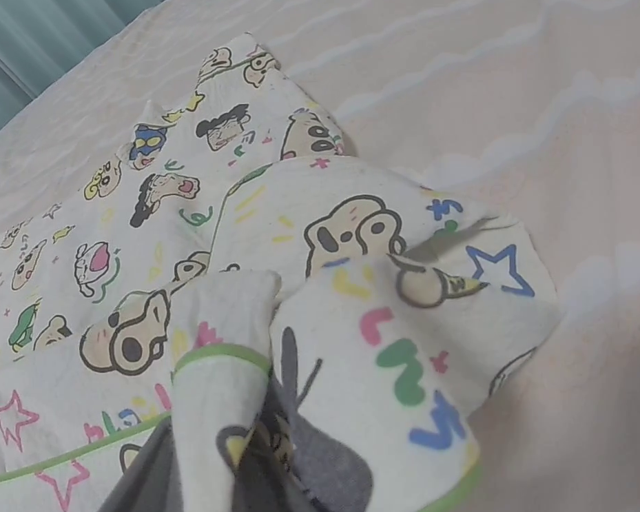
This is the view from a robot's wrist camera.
How far does the point at [169, 182] lie from the point of view of this shot?
Answer:
roughly 8.7 in
Which is closer to where the photo was taken from, the point at [289, 244] or the point at [14, 348]?
Answer:
the point at [289, 244]
Please tell me the depth of the point at [133, 195] as seen from the camera.
Answer:
roughly 9.3 in
Give me the range from the camera to the point at [97, 179].
Answer:
roughly 10.3 in
how far away is the point at [88, 232] from the camera in this shot
Answer:
roughly 9.2 in
For this image, determine the depth of the point at [107, 188].
Answer:
roughly 10.0 in
What's the 3D distance the point at [289, 244] to the point at [169, 182]?
Answer:
roughly 4.8 in
